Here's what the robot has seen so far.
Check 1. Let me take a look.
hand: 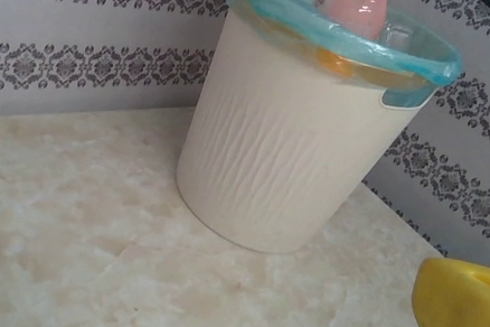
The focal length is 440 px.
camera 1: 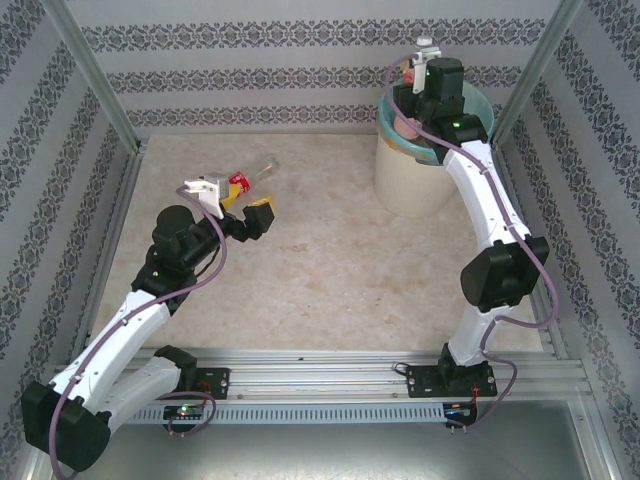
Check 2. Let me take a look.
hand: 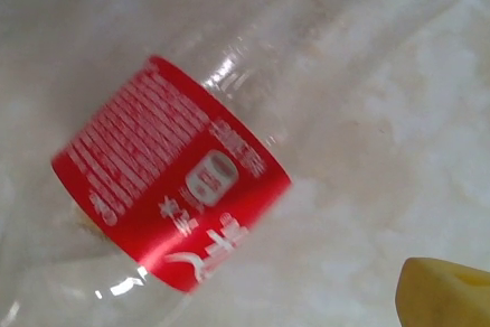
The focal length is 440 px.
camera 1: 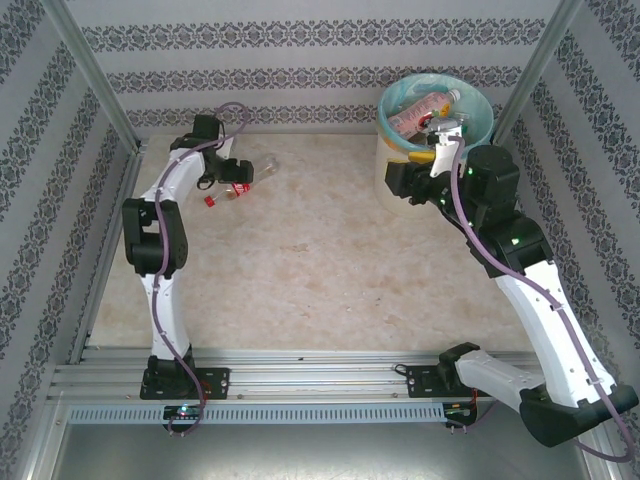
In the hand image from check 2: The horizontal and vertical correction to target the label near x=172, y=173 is 6 mm to the left and 9 mm up.
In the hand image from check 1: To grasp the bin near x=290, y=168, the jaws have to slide right.
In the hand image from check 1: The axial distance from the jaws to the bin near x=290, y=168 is 335 mm.
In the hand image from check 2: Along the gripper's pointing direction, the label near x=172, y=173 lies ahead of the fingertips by 27 mm.
